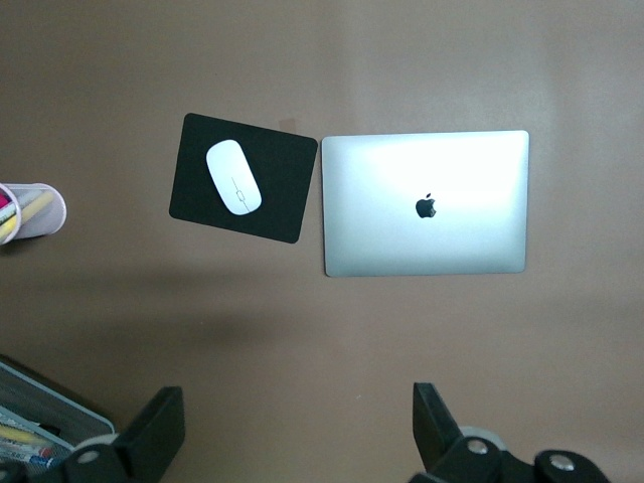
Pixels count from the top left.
Is distance camera to the spot at pixel x=193, y=279 smaller than 100 cm?

yes

What depth does the camera see the spot at pixel x=524, y=231 at? Tell me briefly.

I'd say 58.1 cm.

camera to the spot at pixel x=308, y=107 distance pls
Tell me briefly.

Estimated at 57.7 cm.

Camera-to-spot at pixel x=328, y=125 range? Tell me briefly.

Its depth is about 57.9 cm.

Distance of the spot at pixel x=400, y=415 from the lens? Tell me briefly.

It's roughly 63.0 cm from the lens.

